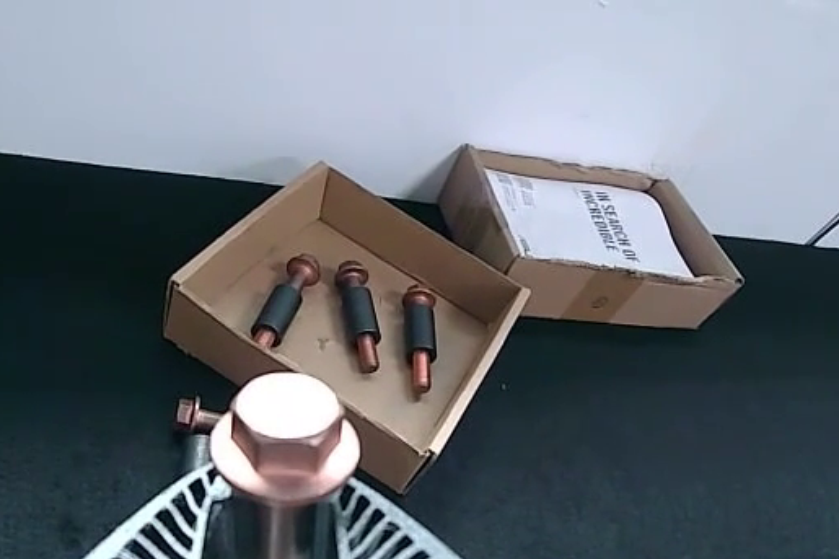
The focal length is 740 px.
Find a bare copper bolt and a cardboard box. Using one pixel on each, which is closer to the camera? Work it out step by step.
Bare copper bolt: at (186, 424), depth: about 39.6 cm
Cardboard box: at (574, 292), depth: about 52.6 cm
Compare the depths: 39.6 < 52.6
Closer: bare copper bolt
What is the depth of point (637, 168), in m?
0.664
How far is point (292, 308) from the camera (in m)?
0.461
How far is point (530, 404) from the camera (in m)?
0.467
